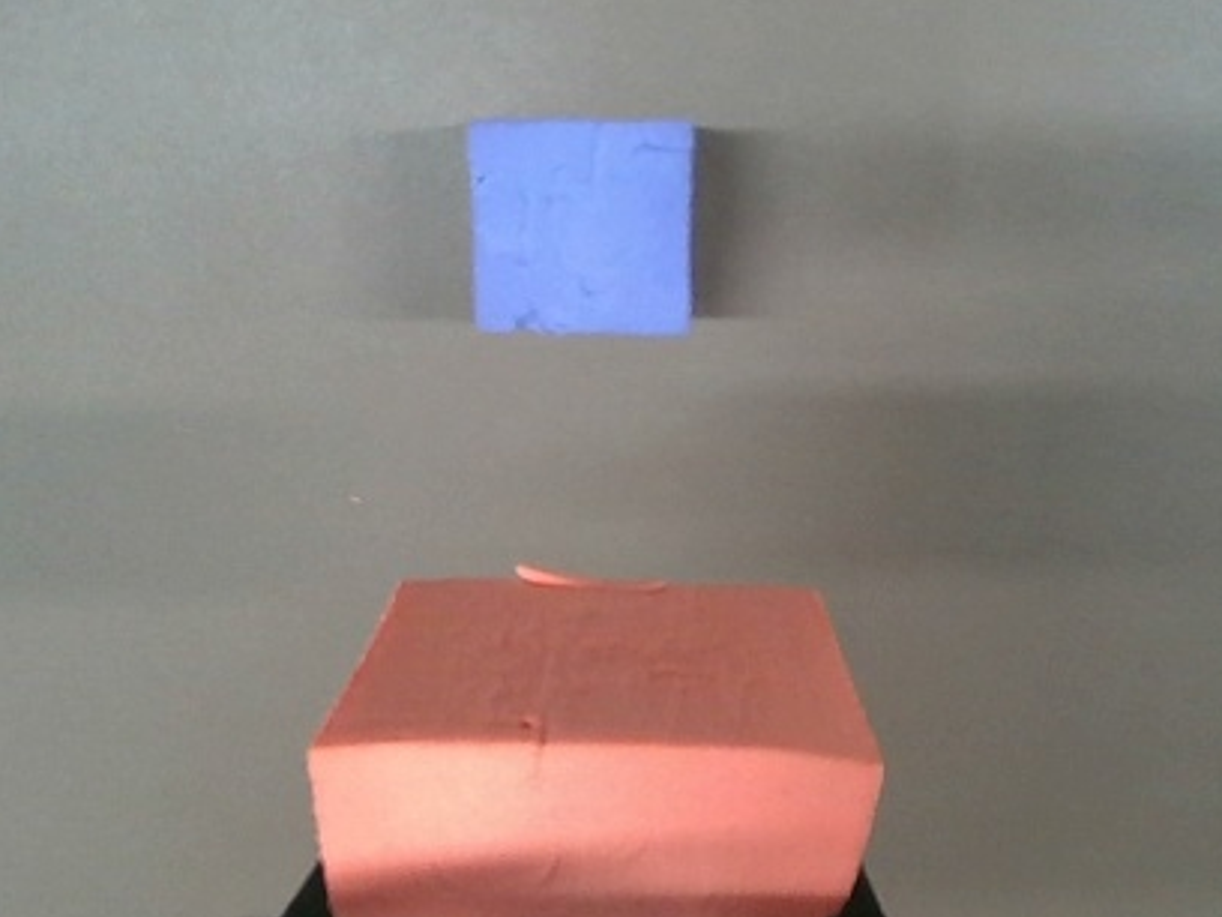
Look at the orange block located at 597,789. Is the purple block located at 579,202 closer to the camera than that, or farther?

farther

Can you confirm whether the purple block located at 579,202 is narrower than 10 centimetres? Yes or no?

yes

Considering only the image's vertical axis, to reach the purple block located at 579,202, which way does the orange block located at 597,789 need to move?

up

